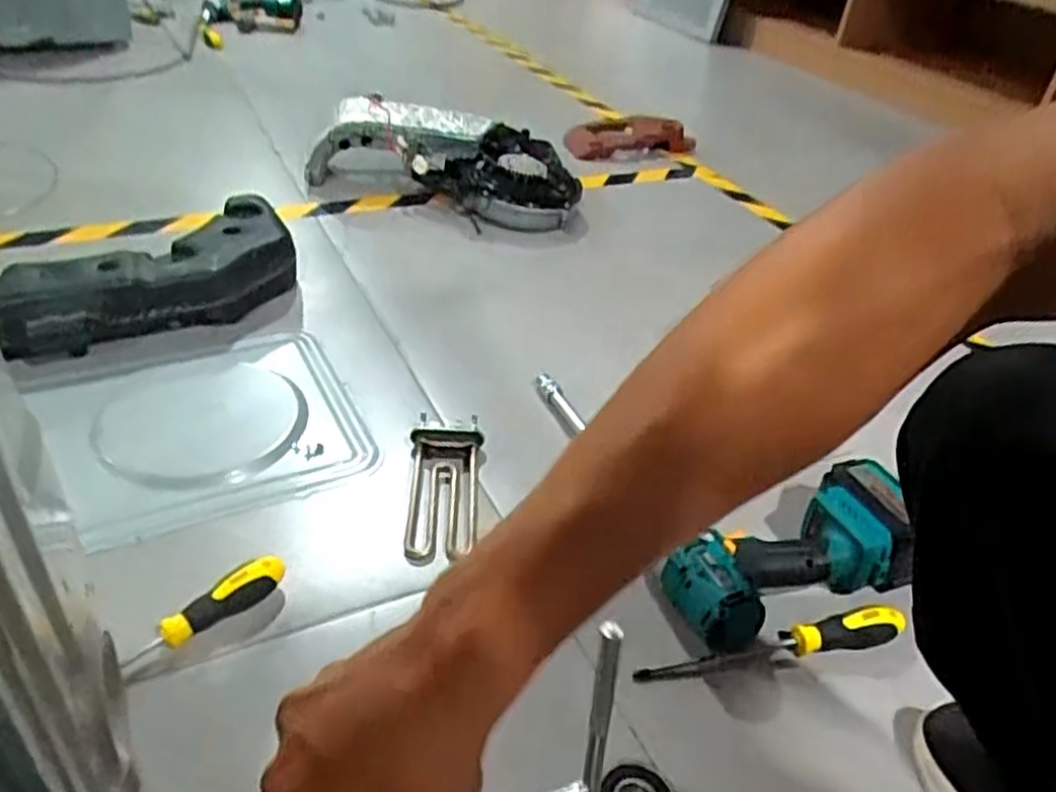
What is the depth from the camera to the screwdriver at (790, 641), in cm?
65.8
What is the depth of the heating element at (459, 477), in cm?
78.5
